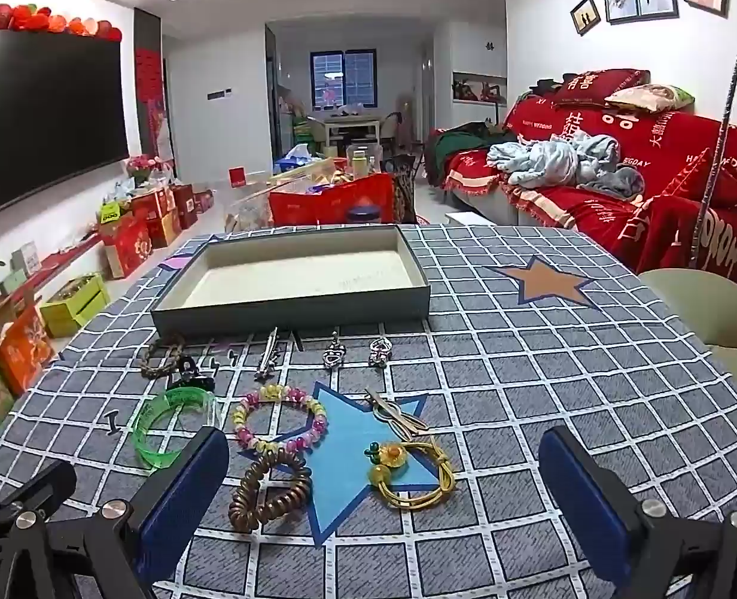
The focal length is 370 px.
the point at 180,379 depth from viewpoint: 0.3 meters
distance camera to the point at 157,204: 2.3 meters
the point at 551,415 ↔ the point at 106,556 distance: 0.3 meters
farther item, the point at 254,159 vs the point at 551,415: the point at 254,159
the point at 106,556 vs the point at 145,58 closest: the point at 106,556
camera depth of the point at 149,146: 3.0 meters
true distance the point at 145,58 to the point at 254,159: 2.1 meters
